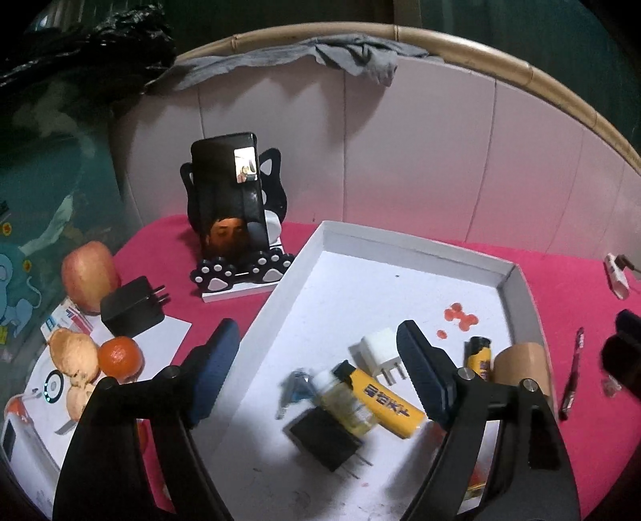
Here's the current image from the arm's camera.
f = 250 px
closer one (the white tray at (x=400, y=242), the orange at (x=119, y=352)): The orange
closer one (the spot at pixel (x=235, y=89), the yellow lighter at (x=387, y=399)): The yellow lighter at (x=387, y=399)
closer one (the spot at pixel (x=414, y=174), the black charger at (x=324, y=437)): The black charger at (x=324, y=437)
